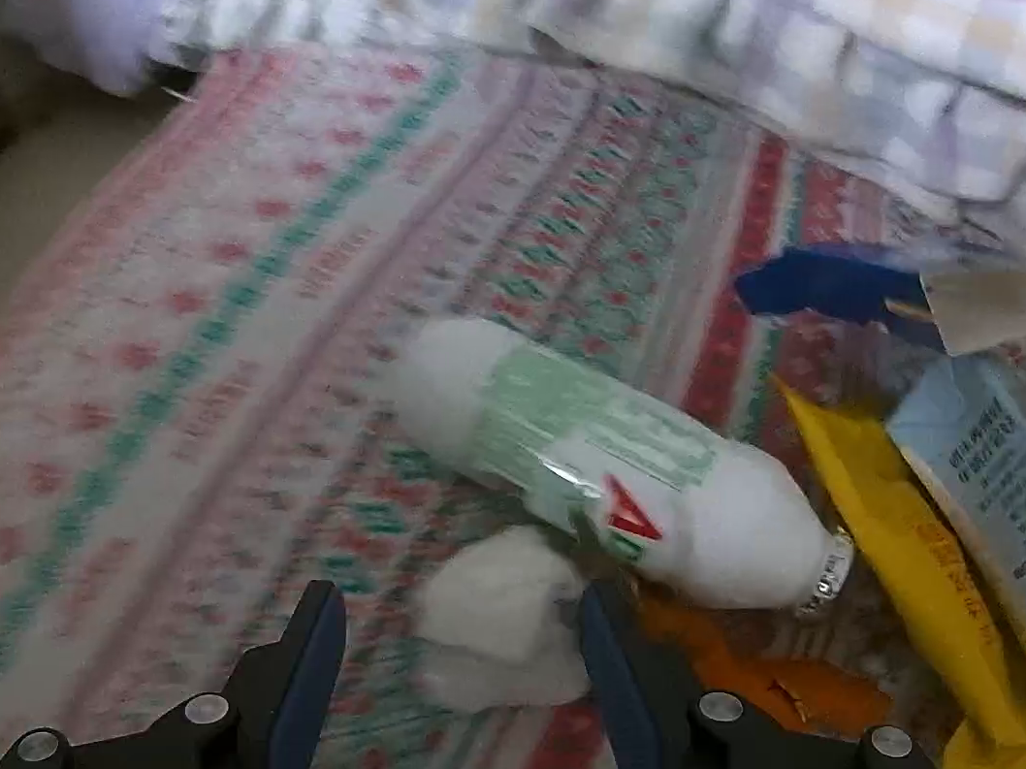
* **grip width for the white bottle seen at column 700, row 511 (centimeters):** 3.0
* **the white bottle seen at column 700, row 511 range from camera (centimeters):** 11.4
